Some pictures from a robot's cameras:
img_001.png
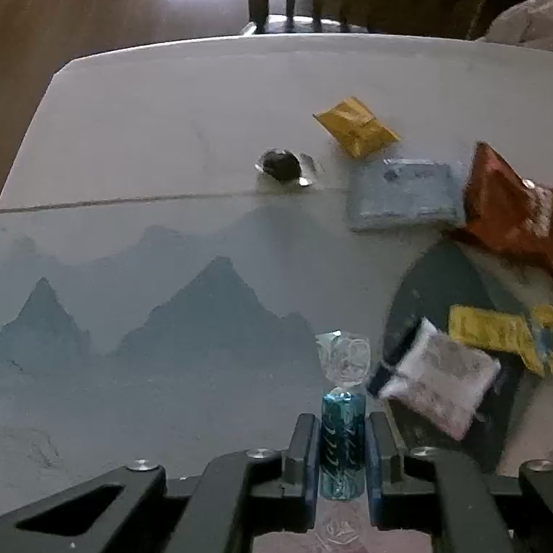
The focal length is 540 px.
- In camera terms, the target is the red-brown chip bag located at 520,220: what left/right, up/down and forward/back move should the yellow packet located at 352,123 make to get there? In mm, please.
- 119 mm right, 81 mm down and 38 mm back
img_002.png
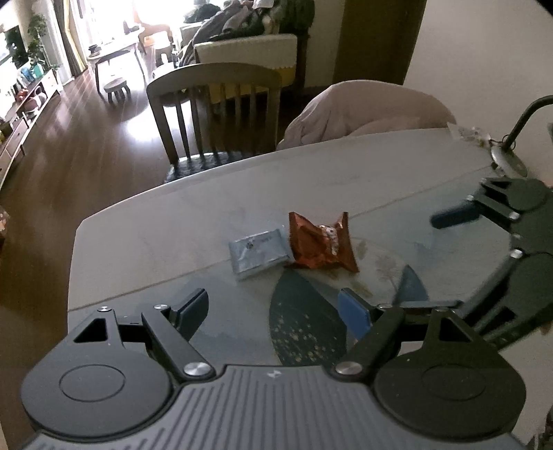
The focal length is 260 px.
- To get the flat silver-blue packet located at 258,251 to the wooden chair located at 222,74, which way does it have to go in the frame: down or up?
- up
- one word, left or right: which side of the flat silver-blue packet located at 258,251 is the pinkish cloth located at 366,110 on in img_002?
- right
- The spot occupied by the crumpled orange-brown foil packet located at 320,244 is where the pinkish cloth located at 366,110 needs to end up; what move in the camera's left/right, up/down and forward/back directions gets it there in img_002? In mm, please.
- 211 mm left, 374 mm down and 326 mm back
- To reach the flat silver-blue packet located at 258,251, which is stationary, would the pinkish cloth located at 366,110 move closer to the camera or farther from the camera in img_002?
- closer
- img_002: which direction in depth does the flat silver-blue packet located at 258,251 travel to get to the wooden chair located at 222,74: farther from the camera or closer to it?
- farther
